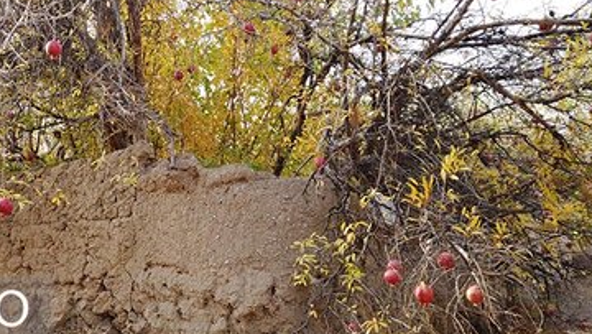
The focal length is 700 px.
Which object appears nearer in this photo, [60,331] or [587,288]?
[60,331]

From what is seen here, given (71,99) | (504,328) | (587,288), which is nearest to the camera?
(71,99)

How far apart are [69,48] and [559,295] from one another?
190 inches

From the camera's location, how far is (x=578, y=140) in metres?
4.83

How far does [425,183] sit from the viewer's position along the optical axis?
9.73 feet

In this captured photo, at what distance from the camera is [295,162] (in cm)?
499

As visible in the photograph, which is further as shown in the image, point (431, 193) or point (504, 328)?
point (504, 328)

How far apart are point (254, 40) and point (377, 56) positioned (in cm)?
101

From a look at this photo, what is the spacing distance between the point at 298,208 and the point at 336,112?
55 centimetres

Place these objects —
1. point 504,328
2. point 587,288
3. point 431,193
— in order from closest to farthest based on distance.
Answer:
point 431,193 < point 504,328 < point 587,288

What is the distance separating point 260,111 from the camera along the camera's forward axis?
4.77 m

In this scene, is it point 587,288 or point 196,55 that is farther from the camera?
point 587,288

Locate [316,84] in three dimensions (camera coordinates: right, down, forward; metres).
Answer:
(0.13, -0.52, 4.45)

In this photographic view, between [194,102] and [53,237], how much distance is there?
134 centimetres

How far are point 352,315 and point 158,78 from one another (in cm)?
209

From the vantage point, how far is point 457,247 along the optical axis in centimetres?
283

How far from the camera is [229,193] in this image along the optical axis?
3771 millimetres

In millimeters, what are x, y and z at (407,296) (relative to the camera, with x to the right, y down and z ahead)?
(524, 618, 3437)

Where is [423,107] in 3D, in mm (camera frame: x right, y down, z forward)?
(686, -324, 3871)

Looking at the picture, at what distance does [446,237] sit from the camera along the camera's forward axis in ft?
9.87

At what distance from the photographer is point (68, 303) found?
383cm

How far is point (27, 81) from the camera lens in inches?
147

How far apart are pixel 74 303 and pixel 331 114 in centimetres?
176
